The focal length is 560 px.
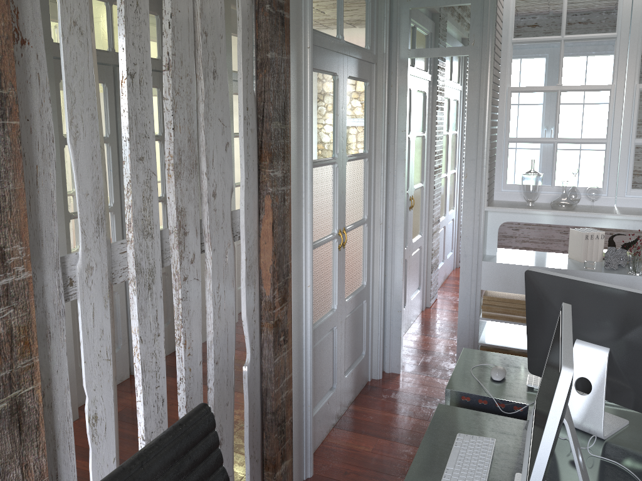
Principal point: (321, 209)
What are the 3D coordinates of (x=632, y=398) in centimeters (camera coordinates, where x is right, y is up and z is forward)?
(100, -61, 178)

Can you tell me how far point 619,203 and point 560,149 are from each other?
1.58 ft

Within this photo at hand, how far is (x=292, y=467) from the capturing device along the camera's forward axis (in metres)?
2.58

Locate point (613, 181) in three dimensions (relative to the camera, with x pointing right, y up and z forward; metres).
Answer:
(1.82, 0.18, 3.46)

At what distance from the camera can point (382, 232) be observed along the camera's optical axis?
11.9ft

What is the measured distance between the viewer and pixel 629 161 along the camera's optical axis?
342 centimetres

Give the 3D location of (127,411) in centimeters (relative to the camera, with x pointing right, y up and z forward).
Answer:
(-117, -122, 334)

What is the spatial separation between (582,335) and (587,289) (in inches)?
6.4

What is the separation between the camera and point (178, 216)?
175 centimetres

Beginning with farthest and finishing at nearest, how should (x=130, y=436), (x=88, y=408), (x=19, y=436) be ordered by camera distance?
(x=130, y=436), (x=88, y=408), (x=19, y=436)

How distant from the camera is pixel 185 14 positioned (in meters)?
1.72

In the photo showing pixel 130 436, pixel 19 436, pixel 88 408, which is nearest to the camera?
pixel 19 436

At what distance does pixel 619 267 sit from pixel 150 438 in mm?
2888

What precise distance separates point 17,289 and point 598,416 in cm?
169

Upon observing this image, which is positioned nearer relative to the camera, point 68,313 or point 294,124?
point 294,124

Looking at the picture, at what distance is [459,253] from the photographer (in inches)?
262

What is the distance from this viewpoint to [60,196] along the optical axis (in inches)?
120

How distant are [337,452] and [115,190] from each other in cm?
208

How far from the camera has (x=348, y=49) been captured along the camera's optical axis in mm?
2984

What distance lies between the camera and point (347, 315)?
3.32 metres

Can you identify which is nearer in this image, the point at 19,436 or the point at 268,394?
the point at 19,436

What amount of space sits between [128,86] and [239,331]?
3406mm

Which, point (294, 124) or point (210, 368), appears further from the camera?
point (294, 124)
